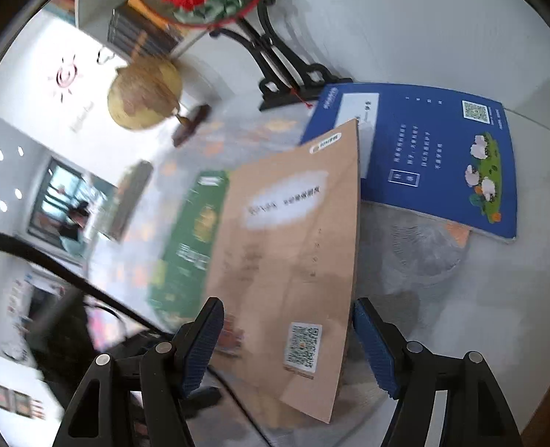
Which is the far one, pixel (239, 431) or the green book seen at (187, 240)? The green book seen at (187, 240).
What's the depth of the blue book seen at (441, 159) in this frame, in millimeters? 148 millimeters.
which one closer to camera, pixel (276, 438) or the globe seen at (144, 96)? Pixel (276, 438).
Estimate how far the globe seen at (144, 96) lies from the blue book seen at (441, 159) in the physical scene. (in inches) 20.0 inches.
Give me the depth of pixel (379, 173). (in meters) 0.177 meters.
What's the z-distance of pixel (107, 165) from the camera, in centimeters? 137.6 centimeters.
